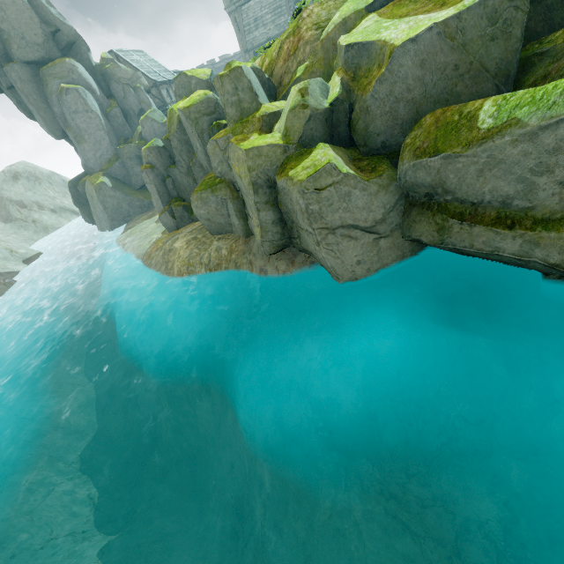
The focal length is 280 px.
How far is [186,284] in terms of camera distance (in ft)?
51.4

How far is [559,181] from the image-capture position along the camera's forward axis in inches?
242

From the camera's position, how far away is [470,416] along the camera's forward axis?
26.9 ft

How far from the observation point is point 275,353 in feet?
36.8

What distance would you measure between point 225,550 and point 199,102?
70.6 feet

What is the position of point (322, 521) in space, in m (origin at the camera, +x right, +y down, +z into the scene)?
(1.31, 7.62, 8.98)

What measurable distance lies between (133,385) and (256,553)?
1249 cm

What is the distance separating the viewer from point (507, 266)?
29.0 ft

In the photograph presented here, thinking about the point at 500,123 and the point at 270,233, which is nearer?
the point at 500,123

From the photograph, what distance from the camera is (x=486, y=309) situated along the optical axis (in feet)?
29.4

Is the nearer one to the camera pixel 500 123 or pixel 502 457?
pixel 500 123

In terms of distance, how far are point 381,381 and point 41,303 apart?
35.4 m

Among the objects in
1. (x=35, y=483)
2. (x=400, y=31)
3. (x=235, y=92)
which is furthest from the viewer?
(x=35, y=483)

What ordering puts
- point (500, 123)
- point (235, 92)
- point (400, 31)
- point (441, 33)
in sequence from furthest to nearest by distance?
point (235, 92) > point (400, 31) > point (441, 33) > point (500, 123)

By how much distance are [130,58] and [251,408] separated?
57.1m

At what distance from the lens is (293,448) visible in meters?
9.76

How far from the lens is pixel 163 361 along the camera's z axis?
51.9ft

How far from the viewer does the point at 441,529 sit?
25.3 feet

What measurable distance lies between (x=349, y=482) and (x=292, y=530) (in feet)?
9.52

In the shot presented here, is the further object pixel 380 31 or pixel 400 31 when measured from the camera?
pixel 380 31

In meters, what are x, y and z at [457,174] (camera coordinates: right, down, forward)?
(4.62, -2.81, 7.41)

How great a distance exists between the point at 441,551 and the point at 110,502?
16098mm

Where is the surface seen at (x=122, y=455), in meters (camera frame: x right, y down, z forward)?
(-9.91, 10.73, 17.47)
